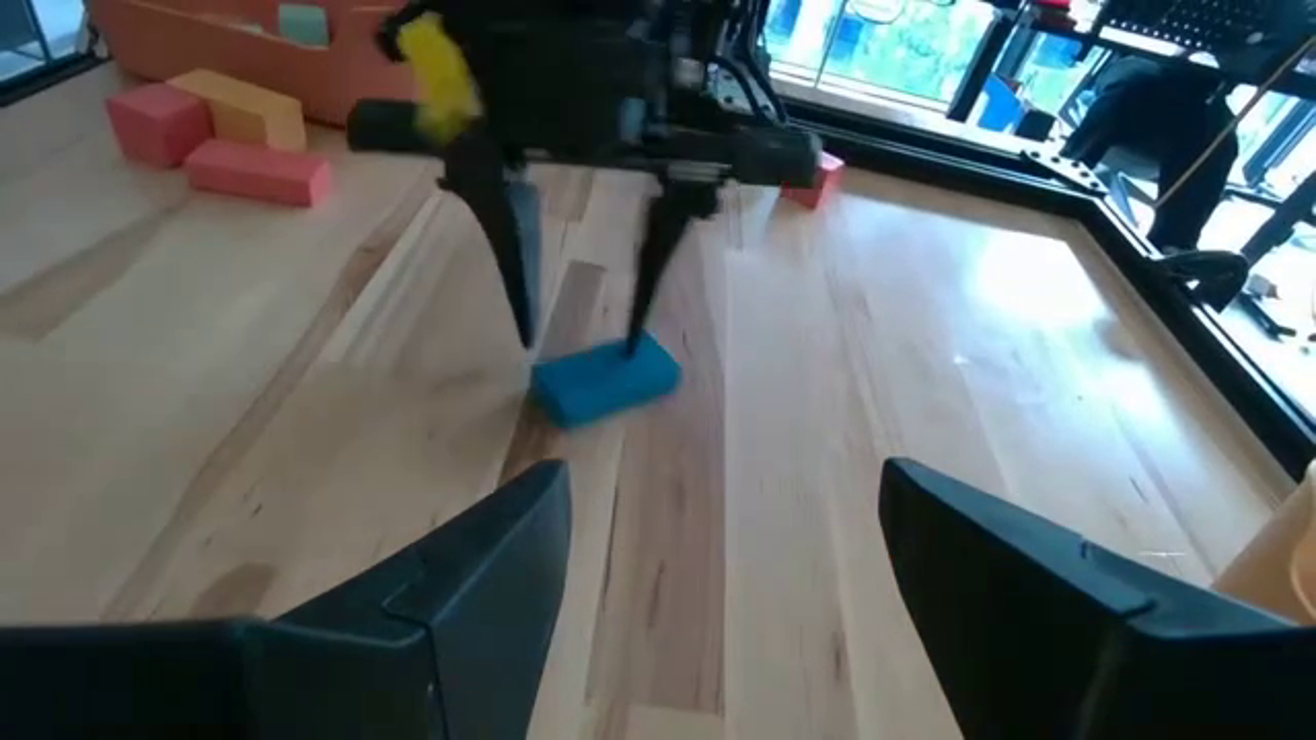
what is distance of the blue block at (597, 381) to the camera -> 0.286 m
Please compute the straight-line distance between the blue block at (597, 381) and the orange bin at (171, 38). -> 0.333 m
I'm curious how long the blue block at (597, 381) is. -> 0.064 m
